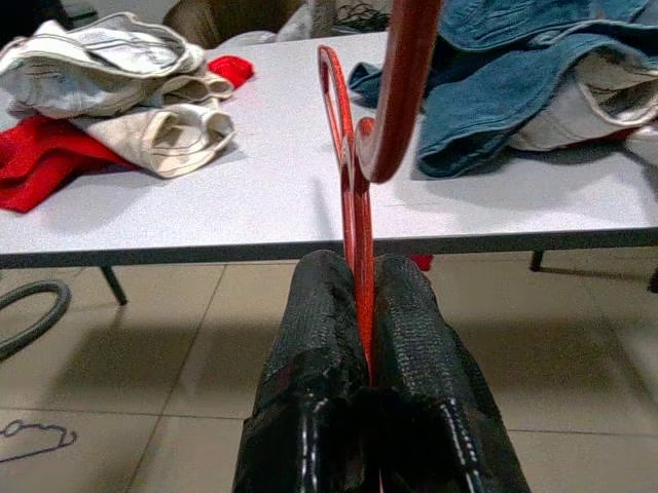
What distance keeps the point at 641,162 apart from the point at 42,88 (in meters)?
0.488

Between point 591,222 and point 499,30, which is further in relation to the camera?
point 499,30

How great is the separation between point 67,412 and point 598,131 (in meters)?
1.175

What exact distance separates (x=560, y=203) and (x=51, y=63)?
0.412 metres

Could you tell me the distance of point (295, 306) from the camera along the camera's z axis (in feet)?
0.227

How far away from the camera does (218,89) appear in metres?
0.548

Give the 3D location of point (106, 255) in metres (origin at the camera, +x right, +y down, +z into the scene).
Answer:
(-0.163, 0.009, 0.305)

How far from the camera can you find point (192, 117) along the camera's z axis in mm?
417

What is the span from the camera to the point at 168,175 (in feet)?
1.258

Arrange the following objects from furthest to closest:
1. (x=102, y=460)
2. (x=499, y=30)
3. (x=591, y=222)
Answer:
(x=102, y=460) → (x=499, y=30) → (x=591, y=222)

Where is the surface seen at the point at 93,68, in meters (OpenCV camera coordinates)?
(-0.205, -0.153, 0.362)

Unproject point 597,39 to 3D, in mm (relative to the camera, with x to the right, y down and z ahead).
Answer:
(175, -132, 268)

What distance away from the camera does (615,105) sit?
0.303 metres

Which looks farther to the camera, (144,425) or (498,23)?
(144,425)

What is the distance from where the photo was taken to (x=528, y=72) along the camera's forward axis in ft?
0.959

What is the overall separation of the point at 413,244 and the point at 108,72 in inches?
12.38

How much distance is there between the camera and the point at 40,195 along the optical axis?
375mm

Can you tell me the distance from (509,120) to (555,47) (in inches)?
2.35

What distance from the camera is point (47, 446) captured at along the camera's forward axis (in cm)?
93.0

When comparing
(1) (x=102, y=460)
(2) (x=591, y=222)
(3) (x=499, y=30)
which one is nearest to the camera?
(2) (x=591, y=222)

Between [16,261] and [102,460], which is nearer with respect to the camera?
[16,261]

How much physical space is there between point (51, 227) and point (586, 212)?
0.406 m

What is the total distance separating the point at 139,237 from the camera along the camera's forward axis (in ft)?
1.029
